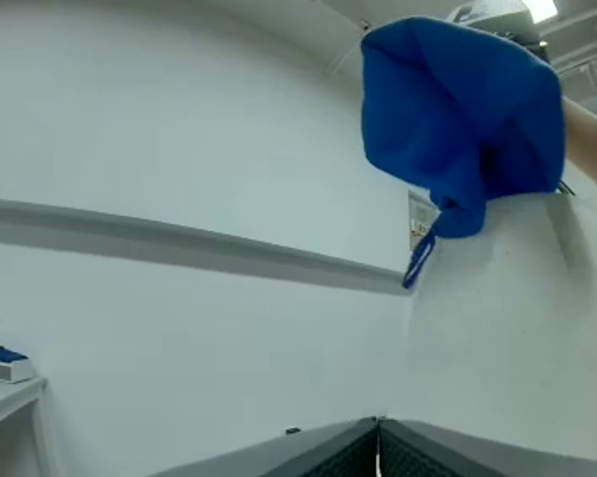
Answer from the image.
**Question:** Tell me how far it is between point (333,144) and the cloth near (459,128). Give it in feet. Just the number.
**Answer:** 6.1

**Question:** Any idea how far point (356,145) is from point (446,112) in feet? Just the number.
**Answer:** 6.5

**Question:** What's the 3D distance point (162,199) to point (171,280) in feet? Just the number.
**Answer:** 1.3

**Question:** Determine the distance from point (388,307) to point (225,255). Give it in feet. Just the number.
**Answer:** 4.1

